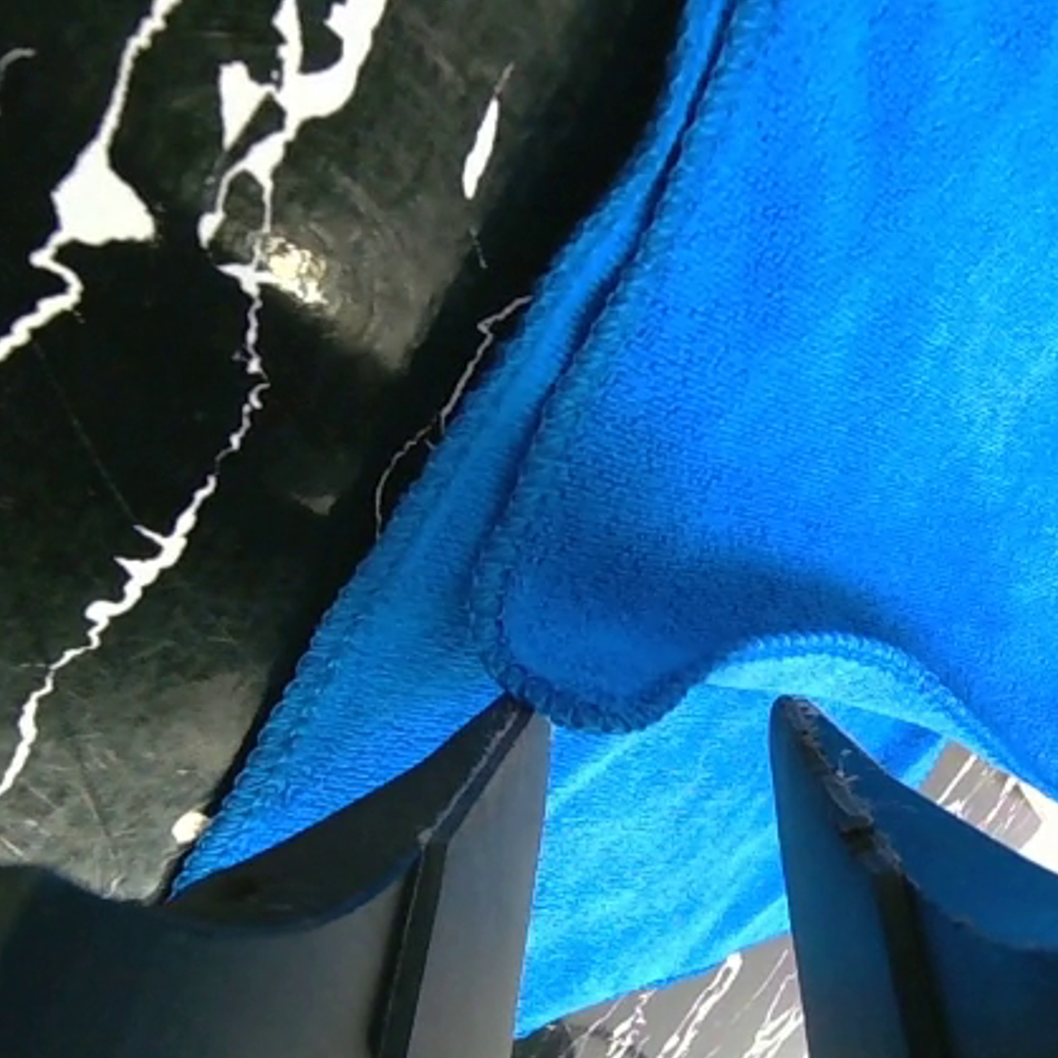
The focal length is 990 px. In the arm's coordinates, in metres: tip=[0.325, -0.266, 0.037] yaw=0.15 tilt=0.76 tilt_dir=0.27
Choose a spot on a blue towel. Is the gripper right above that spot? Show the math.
Blue towel: at (872, 420)
Going straight down, the gripper lands at: (636, 704)
Gap right in the picture ≈ 0.065 m
Gap up in the picture ≈ 0.017 m
Picture right, in the arm's axes = (cos(yaw), sin(yaw)) = (cos(0.15), sin(0.15)) = (0.989, 0.149)
Picture up, in the arm's axes = (-sin(yaw), cos(yaw)) = (-0.149, 0.989)
Move = gap right · picture right + gap up · picture up = 0.065 · (0.989, 0.149) + 0.017 · (-0.149, 0.989) = (0.062, 0.026) m
New position = tip + move = (0.325, -0.266) + (0.062, 0.026) = (0.387, -0.240) m
Length of the move = √(0.062² + 0.026²) = 0.067 m
Lined up (within 0.02 m)? 0.067 ≥ 0.02, so no
